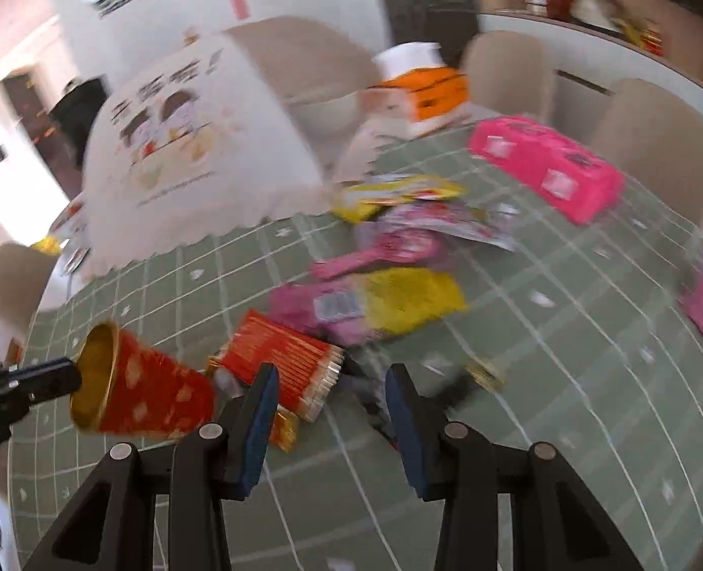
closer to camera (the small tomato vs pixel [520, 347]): Not in this picture.
nearer the camera, pixel [556, 456] or pixel [472, 407]: Pixel [556, 456].
estimated depth of pixel [221, 355]: 20.3 cm.
the cup camera range: 13.2 cm.
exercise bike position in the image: No exercise bike visible.
